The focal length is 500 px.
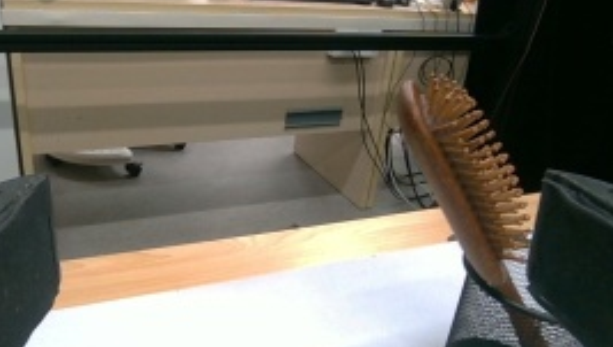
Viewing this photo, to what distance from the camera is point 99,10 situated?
1.187 m

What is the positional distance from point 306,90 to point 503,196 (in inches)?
53.31

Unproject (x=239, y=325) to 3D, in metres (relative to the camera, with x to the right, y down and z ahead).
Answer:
(-0.054, 0.120, 0.395)

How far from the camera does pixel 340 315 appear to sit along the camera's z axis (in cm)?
42.4

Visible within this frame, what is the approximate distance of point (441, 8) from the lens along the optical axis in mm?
1747

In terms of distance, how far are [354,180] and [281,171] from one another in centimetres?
35.9

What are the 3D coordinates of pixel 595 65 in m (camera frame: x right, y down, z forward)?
(0.819, -0.311, 1.533)

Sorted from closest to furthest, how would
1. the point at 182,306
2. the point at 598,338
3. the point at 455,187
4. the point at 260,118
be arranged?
the point at 598,338, the point at 455,187, the point at 182,306, the point at 260,118

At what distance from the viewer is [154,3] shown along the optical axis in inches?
50.59

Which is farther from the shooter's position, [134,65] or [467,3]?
[467,3]

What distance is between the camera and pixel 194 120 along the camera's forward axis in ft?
4.887

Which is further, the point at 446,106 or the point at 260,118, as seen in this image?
the point at 260,118

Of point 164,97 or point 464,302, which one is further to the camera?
point 164,97

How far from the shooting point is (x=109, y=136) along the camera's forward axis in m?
1.388

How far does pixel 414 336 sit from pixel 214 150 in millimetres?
1919

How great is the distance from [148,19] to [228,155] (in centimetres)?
103.9

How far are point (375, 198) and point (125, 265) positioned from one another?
4.983ft

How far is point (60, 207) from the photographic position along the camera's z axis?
1.642 m

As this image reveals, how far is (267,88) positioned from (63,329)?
4.100ft

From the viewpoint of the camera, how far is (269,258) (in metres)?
0.517

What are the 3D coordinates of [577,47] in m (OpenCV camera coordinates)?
(0.754, -0.358, 1.500)

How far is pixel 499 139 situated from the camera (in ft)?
5.105

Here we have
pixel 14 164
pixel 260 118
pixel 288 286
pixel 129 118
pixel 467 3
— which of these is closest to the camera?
pixel 288 286
